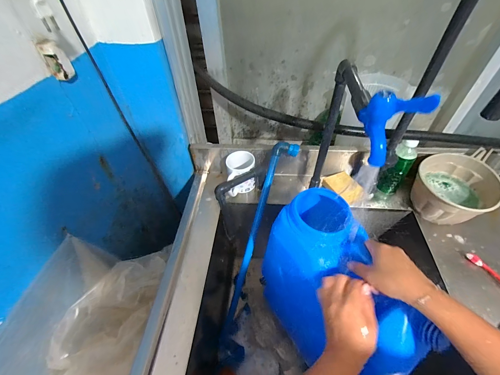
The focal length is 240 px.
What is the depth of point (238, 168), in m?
0.646
